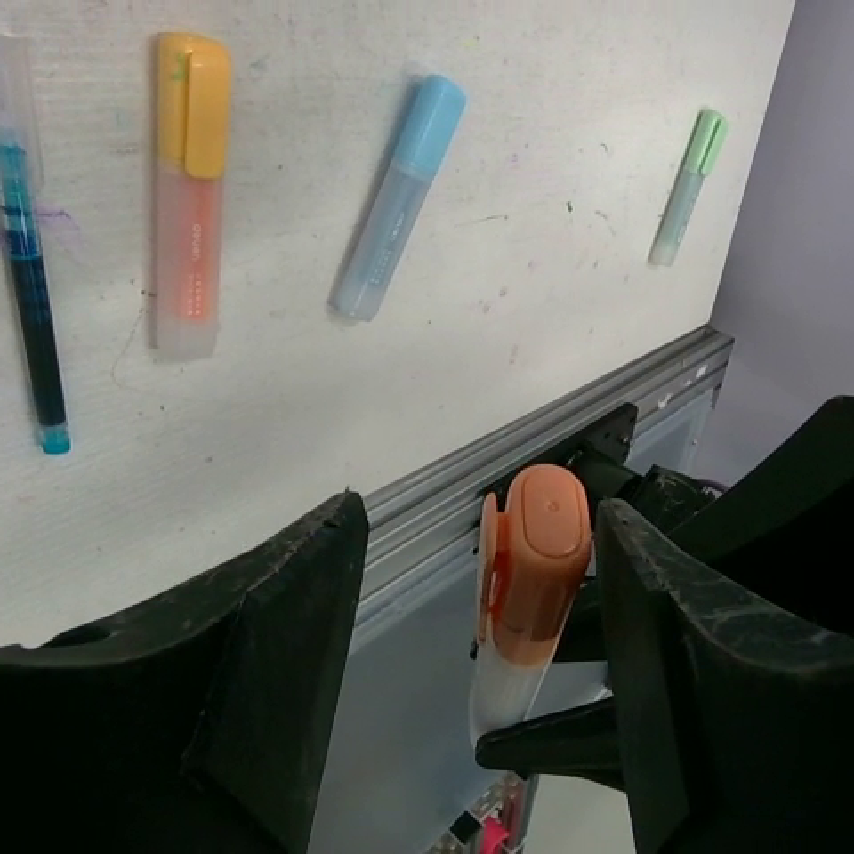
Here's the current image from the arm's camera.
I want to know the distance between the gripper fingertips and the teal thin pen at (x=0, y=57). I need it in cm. 20 cm
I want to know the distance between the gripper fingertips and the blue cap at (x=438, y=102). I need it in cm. 24 cm
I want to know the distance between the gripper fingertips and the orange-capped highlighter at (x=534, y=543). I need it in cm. 3 cm
